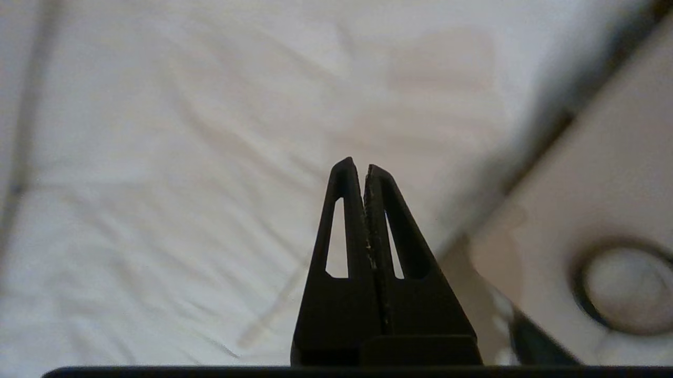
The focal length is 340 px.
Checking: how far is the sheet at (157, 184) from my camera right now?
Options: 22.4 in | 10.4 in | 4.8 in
10.4 in

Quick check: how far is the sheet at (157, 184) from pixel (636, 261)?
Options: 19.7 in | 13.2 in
13.2 in

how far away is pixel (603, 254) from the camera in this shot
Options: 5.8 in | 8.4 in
8.4 in

